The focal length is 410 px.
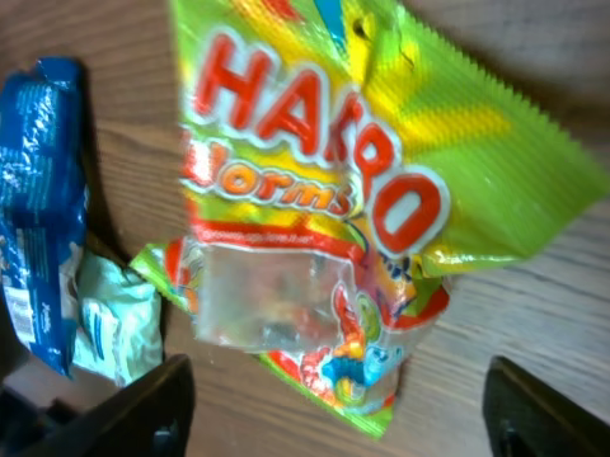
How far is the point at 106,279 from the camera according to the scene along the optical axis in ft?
0.898

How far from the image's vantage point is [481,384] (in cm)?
17.1

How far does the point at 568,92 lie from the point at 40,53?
27.7 cm

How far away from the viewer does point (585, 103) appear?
0.111m

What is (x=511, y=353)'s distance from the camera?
0.157 m

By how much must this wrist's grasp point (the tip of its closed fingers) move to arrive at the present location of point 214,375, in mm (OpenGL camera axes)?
(-71, -69, -201)

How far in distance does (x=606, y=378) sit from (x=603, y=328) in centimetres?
2.2

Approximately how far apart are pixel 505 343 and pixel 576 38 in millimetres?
110

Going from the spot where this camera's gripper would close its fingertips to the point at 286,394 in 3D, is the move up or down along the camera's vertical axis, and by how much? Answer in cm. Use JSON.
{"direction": "down", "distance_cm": 6.8}

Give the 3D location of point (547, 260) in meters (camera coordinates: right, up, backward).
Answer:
(0.083, -0.011, -0.135)

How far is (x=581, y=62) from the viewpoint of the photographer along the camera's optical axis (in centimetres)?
10.8

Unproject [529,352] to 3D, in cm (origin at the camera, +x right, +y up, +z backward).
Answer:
(8.7, -4.8, -15.2)

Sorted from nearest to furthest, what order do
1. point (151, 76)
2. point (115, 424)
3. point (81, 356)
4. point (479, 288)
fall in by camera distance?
point (115, 424), point (479, 288), point (151, 76), point (81, 356)

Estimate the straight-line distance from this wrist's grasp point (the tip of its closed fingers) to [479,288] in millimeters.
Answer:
85

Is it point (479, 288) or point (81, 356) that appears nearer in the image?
point (479, 288)

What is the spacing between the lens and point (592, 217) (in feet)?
0.399

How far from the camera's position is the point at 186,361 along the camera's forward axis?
93 millimetres

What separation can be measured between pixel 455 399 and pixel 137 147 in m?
0.209

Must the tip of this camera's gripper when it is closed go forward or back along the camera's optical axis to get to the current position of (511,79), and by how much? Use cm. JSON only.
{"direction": "forward", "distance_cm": 2.5}

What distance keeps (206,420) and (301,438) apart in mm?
102

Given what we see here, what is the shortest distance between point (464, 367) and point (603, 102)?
0.116m

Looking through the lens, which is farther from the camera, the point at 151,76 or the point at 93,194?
the point at 93,194

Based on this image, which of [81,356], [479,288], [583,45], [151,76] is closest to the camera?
[583,45]

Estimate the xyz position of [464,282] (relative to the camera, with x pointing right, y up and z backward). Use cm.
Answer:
(6.2, -2.1, -15.6)

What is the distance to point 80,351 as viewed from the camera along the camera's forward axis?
31.8cm

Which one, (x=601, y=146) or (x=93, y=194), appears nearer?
(x=601, y=146)

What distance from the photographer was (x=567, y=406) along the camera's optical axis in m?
0.065
